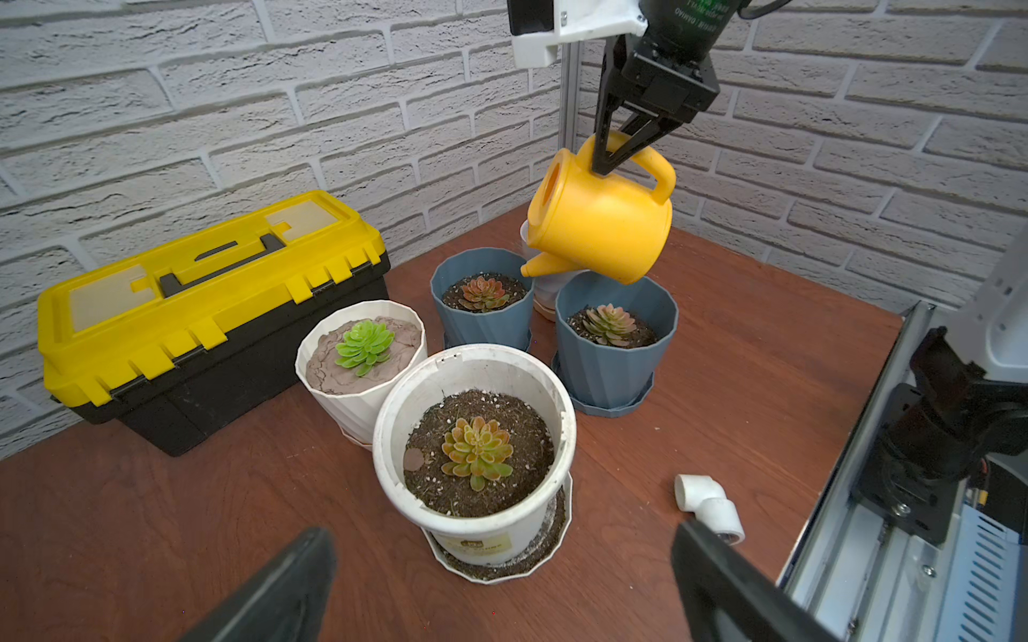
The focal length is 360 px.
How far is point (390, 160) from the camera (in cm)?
66.0
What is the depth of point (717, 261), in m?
0.675
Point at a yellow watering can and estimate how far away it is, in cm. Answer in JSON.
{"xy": [597, 219], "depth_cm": 32.0}
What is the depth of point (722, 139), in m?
0.679
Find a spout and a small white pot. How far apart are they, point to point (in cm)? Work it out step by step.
Spout: pixel (547, 264), depth ≈ 37.5 cm
Small white pot: pixel (355, 409), depth ≈ 36.5 cm
Gap in the image plane ≈ 24.0 cm
Depth gap = 37.5 − 36.5 = 1.0 cm
Total distance = √(gap in the image plane² + depth gap²) = √(24.0² + 1.0²) = 24.0 cm
